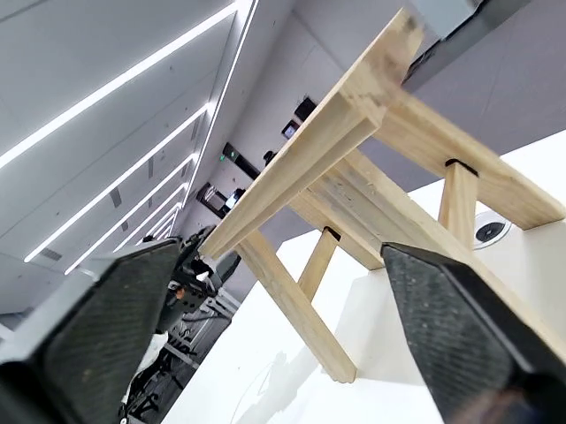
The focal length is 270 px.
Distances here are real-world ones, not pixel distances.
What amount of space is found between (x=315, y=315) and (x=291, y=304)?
0.032 m

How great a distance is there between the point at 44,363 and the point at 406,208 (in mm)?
178

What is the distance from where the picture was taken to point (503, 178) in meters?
0.228

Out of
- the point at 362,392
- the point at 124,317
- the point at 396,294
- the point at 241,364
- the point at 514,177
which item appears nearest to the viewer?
the point at 124,317

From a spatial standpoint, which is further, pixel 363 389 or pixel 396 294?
pixel 363 389

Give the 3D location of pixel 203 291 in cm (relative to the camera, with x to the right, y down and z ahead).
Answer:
(-10.7, 8.7, 36.8)

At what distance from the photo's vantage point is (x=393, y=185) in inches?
6.88

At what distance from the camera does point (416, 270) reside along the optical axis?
0.076 m

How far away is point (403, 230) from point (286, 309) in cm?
16.6

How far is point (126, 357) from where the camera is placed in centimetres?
6.9

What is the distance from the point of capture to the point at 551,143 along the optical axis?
303mm

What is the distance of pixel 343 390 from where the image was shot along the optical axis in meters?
0.301

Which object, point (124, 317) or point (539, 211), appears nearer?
point (124, 317)

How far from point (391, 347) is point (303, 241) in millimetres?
497

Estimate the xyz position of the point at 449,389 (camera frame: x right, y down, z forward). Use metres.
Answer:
(0.040, 0.038, 0.064)

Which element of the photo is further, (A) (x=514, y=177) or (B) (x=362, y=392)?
(B) (x=362, y=392)

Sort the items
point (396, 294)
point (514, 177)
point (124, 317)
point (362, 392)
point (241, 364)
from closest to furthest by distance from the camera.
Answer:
point (124, 317) < point (396, 294) < point (514, 177) < point (362, 392) < point (241, 364)

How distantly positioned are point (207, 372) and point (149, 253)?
2.295 feet

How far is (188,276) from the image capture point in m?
0.358

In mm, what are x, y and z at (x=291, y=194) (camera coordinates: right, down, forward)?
(6, -22, 174)

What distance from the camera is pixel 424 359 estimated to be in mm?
74

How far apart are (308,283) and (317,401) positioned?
138 millimetres

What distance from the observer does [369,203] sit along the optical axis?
7.25 inches
